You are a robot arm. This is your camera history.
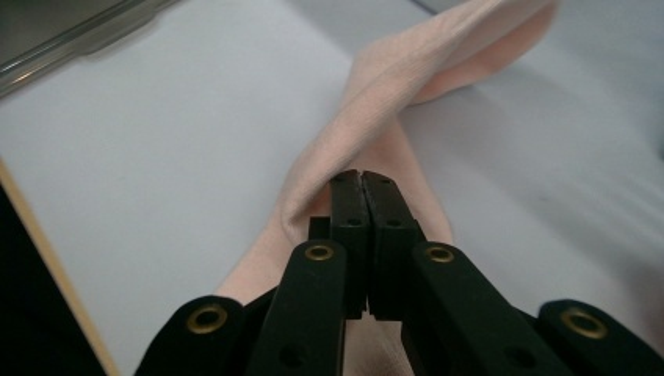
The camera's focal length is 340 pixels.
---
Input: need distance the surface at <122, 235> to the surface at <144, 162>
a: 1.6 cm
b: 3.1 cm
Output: b
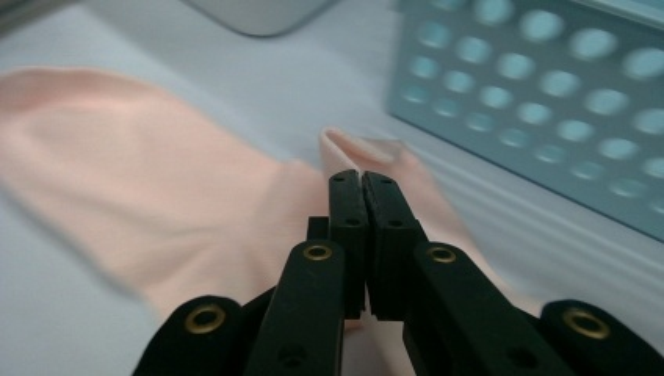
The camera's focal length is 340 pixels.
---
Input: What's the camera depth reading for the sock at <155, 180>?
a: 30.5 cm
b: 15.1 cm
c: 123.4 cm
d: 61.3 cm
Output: b
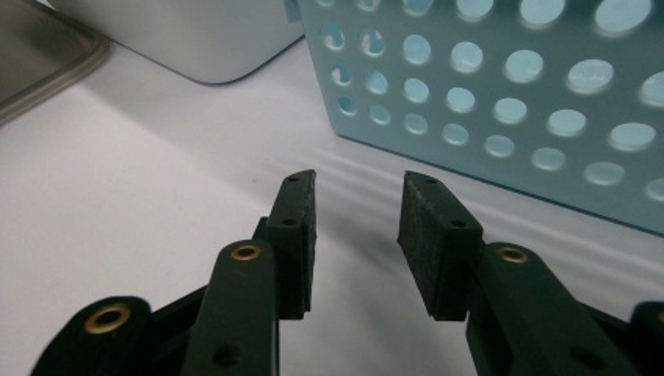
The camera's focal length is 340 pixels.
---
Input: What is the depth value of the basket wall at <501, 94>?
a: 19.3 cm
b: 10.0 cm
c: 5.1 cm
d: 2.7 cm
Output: b
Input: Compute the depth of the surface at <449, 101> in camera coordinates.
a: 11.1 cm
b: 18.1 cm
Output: a
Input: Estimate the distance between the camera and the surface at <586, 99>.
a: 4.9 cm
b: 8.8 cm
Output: b
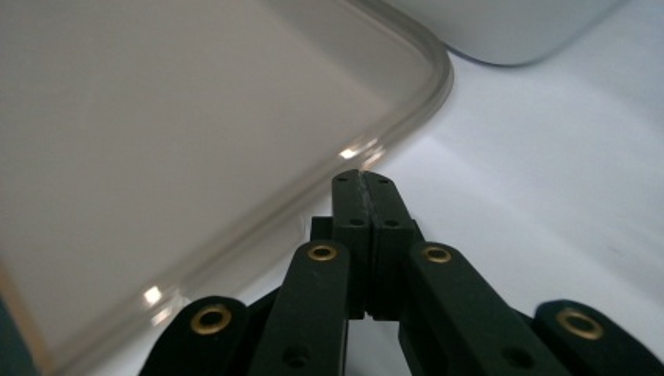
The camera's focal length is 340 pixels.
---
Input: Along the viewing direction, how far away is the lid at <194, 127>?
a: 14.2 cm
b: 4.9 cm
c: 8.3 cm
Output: a
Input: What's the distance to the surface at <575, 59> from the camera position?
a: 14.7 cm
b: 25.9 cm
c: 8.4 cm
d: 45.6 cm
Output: a
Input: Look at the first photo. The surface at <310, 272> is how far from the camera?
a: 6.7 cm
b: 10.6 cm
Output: a
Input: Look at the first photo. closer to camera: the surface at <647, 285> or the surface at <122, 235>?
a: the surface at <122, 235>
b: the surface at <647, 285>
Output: b
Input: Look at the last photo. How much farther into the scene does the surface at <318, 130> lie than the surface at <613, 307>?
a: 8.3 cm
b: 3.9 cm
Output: b
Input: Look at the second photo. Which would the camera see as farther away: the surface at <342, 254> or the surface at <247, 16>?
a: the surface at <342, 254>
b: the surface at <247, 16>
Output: b
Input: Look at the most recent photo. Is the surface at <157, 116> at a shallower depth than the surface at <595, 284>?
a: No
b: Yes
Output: a
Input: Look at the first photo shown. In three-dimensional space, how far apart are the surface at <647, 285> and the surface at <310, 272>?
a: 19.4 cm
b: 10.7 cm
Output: b
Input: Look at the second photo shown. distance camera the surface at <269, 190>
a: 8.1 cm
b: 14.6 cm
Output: b
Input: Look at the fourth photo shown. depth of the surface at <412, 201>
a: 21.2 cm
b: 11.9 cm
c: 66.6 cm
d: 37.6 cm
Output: b
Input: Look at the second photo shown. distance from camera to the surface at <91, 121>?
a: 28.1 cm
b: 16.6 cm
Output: b
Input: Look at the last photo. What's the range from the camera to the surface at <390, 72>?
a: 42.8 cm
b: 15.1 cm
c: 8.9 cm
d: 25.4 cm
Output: b
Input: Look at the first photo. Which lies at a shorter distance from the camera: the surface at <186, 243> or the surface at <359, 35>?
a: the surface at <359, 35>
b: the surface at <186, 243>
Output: b
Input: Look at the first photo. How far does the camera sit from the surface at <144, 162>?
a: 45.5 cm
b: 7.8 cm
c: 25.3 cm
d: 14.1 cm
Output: d
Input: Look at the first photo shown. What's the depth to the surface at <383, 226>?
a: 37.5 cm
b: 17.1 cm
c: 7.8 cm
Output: c
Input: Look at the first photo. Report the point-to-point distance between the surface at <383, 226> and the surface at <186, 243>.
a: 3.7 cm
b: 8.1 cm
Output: b
